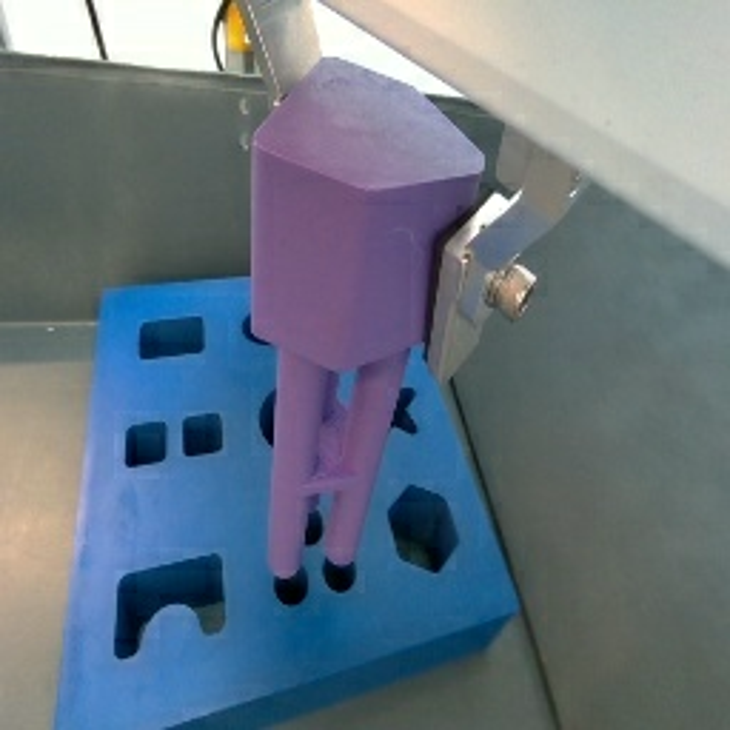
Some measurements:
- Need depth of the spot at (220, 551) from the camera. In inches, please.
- About 9.4 inches
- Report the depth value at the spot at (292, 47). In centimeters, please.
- About 13.3 centimeters
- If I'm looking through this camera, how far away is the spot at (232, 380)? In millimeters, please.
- About 301 millimeters
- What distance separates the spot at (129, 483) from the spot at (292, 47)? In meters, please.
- About 0.202 meters
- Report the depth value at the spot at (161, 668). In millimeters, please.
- About 205 millimeters
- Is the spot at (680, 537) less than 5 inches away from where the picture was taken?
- No
